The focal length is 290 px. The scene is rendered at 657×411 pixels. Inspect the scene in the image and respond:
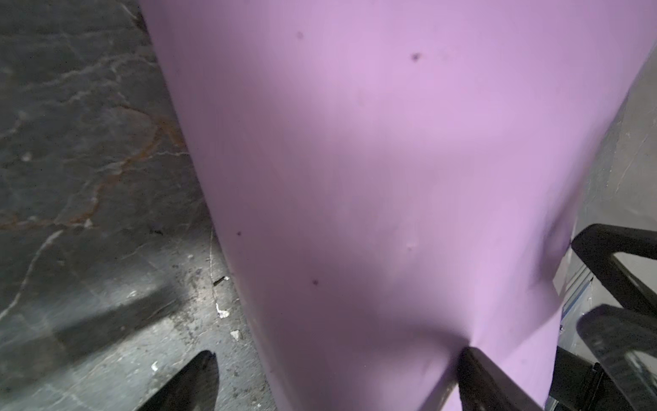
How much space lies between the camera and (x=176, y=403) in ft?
0.242

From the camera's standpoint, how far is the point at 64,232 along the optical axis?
0.088 metres

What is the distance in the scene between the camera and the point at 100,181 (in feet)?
0.294

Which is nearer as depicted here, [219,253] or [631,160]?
[219,253]

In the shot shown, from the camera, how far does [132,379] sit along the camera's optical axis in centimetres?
10.7

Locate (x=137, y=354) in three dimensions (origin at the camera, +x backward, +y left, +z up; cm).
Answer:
(-10.7, 7.0, -5.1)

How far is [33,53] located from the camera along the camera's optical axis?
0.076 meters

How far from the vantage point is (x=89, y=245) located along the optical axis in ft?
0.300

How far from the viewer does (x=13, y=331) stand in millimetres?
86

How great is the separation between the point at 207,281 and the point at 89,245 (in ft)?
0.128

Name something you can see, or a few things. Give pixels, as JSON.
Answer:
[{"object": "lilac paper", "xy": [371, 163]}]

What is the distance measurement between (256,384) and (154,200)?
0.096 meters

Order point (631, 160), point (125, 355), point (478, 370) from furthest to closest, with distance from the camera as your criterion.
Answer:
point (631, 160)
point (125, 355)
point (478, 370)

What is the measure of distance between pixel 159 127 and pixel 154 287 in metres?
0.053

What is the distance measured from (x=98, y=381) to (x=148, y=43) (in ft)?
0.349

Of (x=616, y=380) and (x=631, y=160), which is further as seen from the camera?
(x=631, y=160)

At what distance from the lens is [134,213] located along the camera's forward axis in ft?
0.317

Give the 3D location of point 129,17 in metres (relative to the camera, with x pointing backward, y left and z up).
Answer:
(-0.085, 0.058, 0.051)
